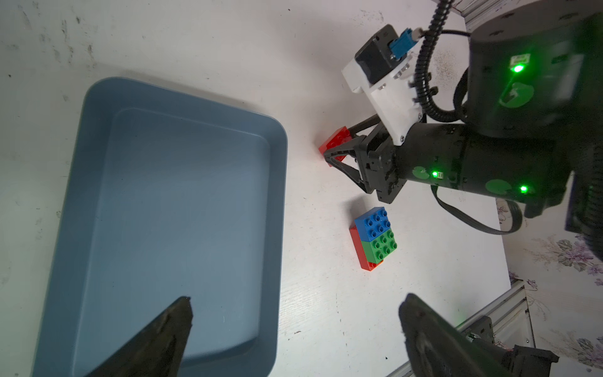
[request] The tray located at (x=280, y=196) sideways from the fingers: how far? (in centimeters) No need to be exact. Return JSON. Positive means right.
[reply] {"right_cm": -2}
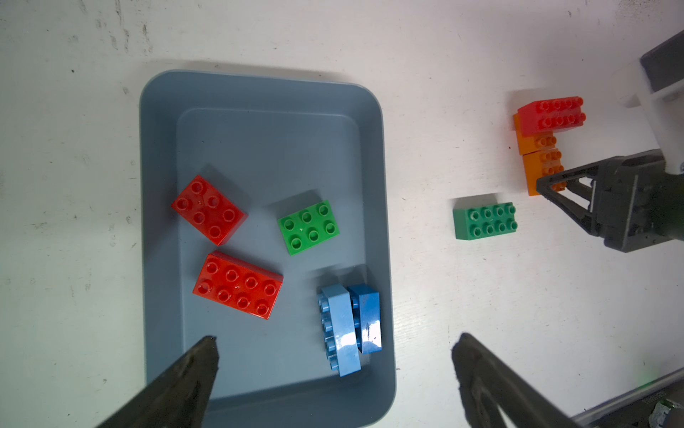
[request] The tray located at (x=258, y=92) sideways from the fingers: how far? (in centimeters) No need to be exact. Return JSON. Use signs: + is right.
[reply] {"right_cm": -7}
